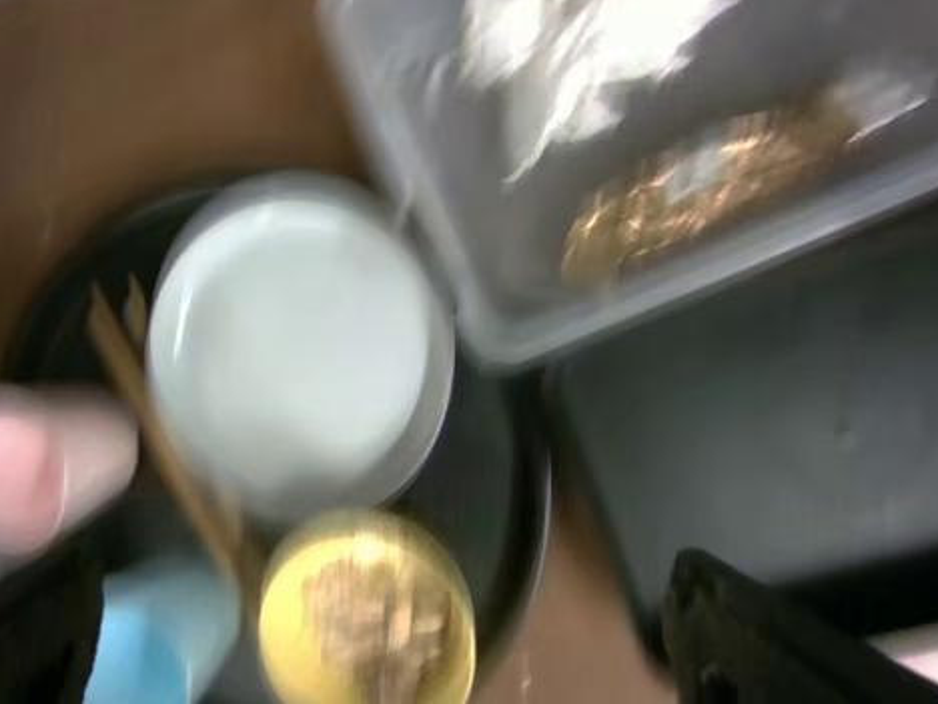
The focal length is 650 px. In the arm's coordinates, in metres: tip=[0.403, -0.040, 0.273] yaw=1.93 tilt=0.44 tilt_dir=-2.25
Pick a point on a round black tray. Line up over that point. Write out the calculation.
Round black tray: pixel (476, 496)
Where the gripper would land: (497, 378)
Gap right in the picture ≈ -0.011 m
Gap up in the picture ≈ -0.069 m
Picture right, in the arm's axes = (cos(yaw), sin(yaw)) = (cos(1.93), sin(1.93)) = (-0.352, 0.936)
Picture up, in the arm's axes = (-sin(yaw), cos(yaw)) = (-0.936, -0.352)
Move = gap right × picture right + gap up × picture up = -0.011 × (-0.352, 0.936) + (-0.069) × (-0.936, -0.352) = (0.068, 0.014) m
New position = tip + move = (0.403, -0.040) + (0.068, 0.014) = (0.471, -0.026) m
Length of the move = √(0.068² + 0.014²) = 0.069 m
Lined up to begin with (within 0.02 m)? 0.069 ≥ 0.02, so no
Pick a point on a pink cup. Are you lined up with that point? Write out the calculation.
Pink cup: pixel (45, 452)
Where the gripper would land: (497, 378)
Gap right in the picture ≈ -0.233 m
Gap up in the picture ≈ -0.038 m
Picture right, in the arm's axes = (cos(yaw), sin(yaw)) = (cos(1.93), sin(1.93)) = (-0.352, 0.936)
Picture up, in the arm's axes = (-sin(yaw), cos(yaw)) = (-0.936, -0.352)
Move = gap right × picture right + gap up × picture up = -0.233 × (-0.352, 0.936) + (-0.038) × (-0.936, -0.352) = (0.118, -0.205) m
New position = tip + move = (0.403, -0.040) + (0.118, -0.205) = (0.521, -0.245) m
Length of the move = √(0.118² + (-0.205)²) = 0.237 m
Lined up (within 0.02 m)? 0.237 ≥ 0.02, so no
